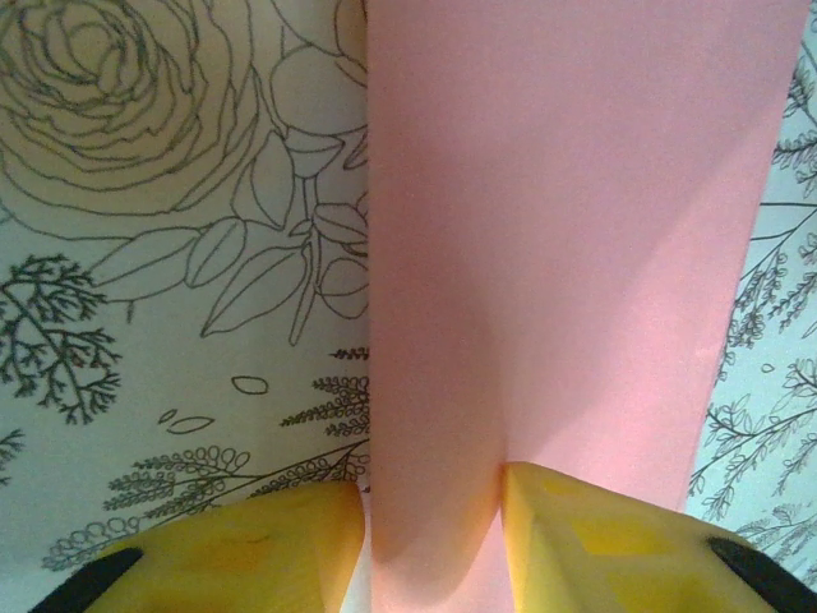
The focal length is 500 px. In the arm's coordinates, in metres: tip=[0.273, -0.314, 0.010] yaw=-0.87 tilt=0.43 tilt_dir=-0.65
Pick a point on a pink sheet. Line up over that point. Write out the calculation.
Pink sheet: pixel (571, 152)
Where the gripper would land: (422, 489)
Offset right in the image ≈ 0.026 m
Offset up in the image ≈ 0.059 m
Image right, in the arm's axes = (cos(yaw), sin(yaw)) = (cos(-0.87), sin(-0.87)) = (0.645, -0.764)
Image up, in the arm's axes = (-sin(yaw), cos(yaw)) = (0.764, 0.645)
Move = offset right * image right + offset up * image up = 0.026 * (0.645, -0.764) + 0.059 * (0.764, 0.645) = (0.062, 0.018) m
New position = tip + move = (0.273, -0.314) + (0.062, 0.018) = (0.335, -0.296) m
Length of the move = sqrt(0.062^2 + 0.018^2) = 0.065 m
Lined up before the move (within 0.02 m)? 0.065 >= 0.02, so no
